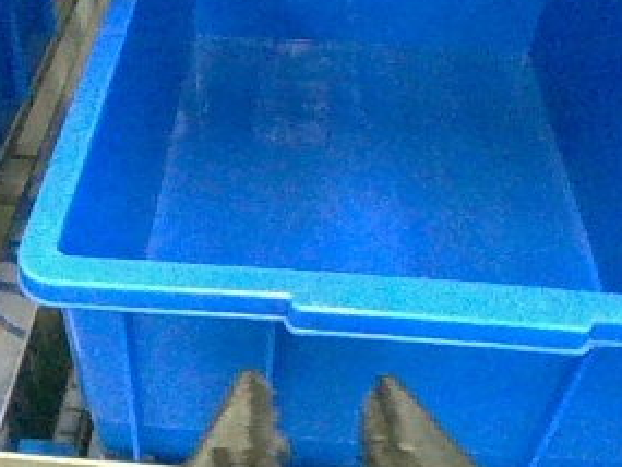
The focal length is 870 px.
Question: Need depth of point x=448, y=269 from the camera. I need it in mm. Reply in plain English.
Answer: Relative to the camera, point x=448, y=269 sits at a depth of 605 mm.

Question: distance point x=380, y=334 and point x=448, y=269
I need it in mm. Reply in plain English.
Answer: The estimated distance from point x=448, y=269 to point x=380, y=334 is 267 mm.

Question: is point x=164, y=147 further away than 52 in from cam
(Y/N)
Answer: N.

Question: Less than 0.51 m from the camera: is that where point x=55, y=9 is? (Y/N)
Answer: N.

